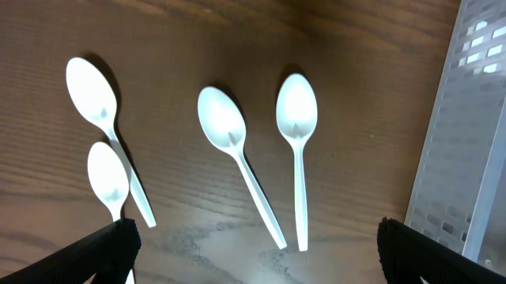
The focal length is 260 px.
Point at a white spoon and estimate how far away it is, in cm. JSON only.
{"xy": [106, 170], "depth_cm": 23.6}
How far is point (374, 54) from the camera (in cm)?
24.0
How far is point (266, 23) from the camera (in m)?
0.238
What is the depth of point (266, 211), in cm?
24.7
